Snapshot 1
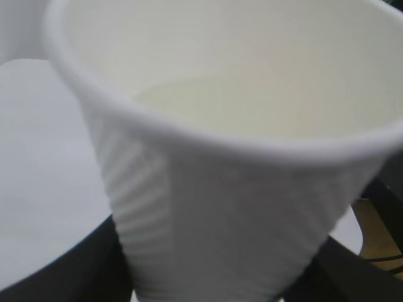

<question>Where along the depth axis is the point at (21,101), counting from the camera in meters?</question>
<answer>Close to 0.481 m.</answer>
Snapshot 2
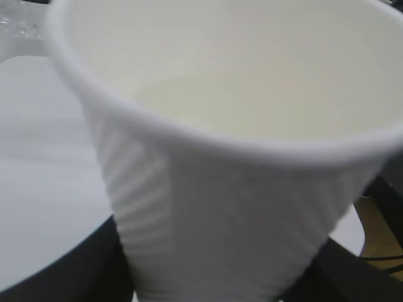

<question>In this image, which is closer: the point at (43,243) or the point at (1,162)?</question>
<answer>The point at (43,243) is closest.</answer>
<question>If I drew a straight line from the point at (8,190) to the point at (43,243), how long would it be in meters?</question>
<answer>0.089 m</answer>
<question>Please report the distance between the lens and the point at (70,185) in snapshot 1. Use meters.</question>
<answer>I'd estimate 0.342 m.</answer>
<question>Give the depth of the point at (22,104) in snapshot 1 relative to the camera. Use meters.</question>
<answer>It's 0.474 m away.</answer>
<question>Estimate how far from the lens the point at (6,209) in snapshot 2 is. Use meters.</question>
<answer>Looks like 0.306 m.</answer>
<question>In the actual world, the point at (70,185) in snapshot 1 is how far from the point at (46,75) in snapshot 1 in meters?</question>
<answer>Somewhere around 0.304 m.</answer>
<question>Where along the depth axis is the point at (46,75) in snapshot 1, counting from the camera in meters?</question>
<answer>Around 0.558 m.</answer>
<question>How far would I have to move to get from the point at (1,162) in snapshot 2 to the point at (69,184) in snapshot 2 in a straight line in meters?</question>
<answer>0.094 m or so.</answer>
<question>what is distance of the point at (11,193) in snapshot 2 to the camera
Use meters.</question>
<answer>It's roughly 0.325 m from the lens.</answer>
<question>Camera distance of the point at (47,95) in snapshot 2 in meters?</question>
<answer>Depth: 0.495 m.</answer>
